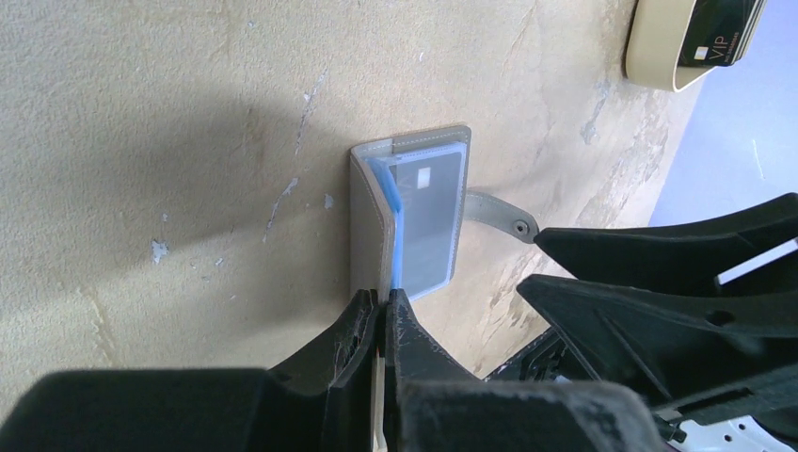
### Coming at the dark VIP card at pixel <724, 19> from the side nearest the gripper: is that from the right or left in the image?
left

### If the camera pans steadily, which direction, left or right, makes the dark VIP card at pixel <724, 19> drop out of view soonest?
left

